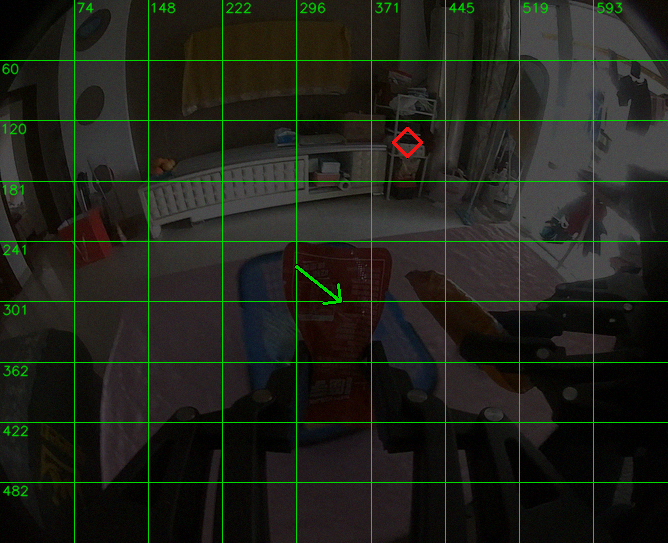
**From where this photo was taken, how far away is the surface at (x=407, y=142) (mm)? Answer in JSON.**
{"value_mm": 1546}

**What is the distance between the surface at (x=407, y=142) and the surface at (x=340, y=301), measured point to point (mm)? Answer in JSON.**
{"value_mm": 1787}

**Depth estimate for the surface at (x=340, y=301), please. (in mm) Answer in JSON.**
{"value_mm": 115}

